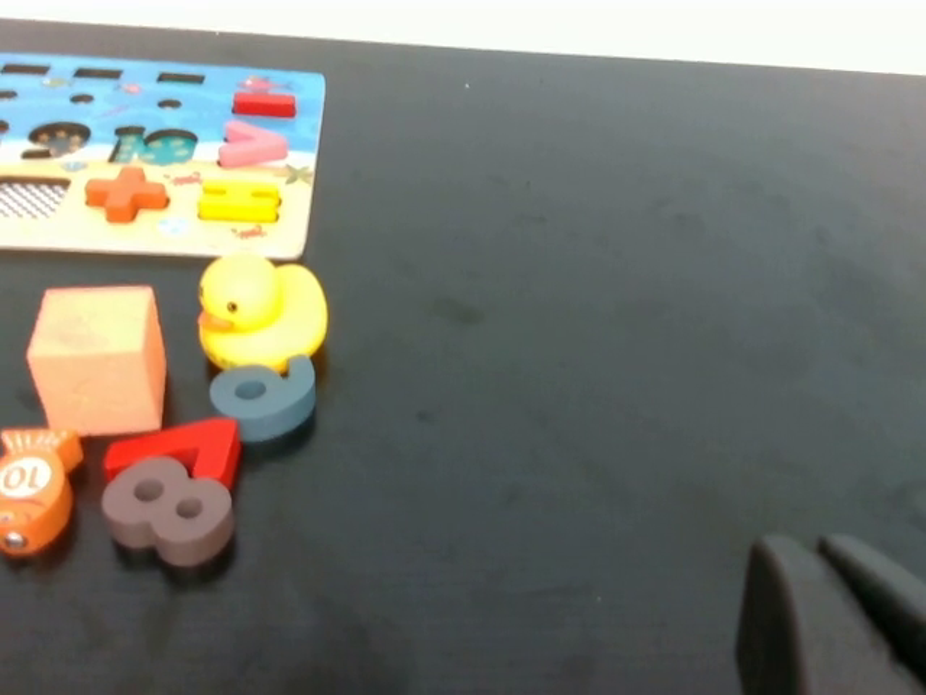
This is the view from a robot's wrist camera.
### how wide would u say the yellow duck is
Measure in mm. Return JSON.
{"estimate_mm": 44}

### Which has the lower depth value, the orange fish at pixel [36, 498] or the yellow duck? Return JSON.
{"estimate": "orange fish"}

